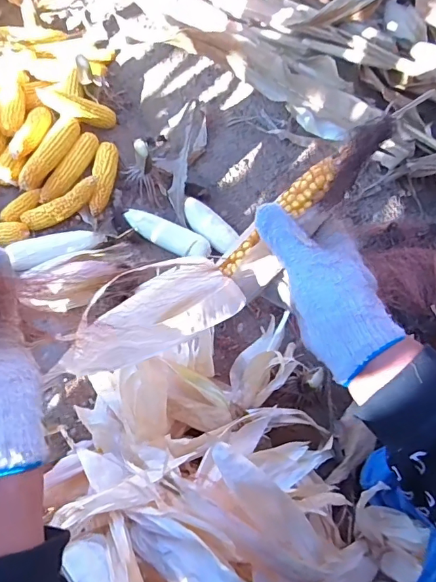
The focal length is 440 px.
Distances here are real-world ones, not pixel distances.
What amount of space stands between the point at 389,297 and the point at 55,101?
0.821 metres

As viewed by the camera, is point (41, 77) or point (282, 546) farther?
point (41, 77)

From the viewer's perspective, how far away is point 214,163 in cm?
104.8

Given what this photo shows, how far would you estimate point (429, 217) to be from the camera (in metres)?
0.957

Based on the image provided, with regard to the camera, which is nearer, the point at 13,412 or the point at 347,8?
the point at 13,412

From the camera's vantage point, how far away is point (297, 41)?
104.6 cm

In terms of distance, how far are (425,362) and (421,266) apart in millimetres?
505

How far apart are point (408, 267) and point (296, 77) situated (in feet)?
1.634

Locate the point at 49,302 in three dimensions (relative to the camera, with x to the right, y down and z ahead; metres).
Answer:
(-0.331, 0.022, 0.869)

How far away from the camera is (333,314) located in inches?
12.94

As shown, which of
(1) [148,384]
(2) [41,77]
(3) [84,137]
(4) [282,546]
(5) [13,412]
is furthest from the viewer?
(2) [41,77]

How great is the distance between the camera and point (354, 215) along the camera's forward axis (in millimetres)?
962

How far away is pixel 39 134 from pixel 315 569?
97.3 centimetres

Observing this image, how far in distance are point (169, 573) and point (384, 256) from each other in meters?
0.617

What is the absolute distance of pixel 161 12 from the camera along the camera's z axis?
3.750ft

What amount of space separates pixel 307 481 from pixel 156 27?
114.5 centimetres

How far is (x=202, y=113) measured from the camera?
1.069 m

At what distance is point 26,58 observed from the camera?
112.3 centimetres

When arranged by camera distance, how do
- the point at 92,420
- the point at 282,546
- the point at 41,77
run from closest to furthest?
1. the point at 282,546
2. the point at 92,420
3. the point at 41,77

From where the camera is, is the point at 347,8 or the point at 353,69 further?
the point at 353,69

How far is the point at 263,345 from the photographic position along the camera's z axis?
800 mm

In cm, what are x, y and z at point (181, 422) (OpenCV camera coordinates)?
(-6.1, 22.1, 74.4)

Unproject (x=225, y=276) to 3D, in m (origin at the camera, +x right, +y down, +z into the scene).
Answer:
(0.006, -0.013, 0.398)
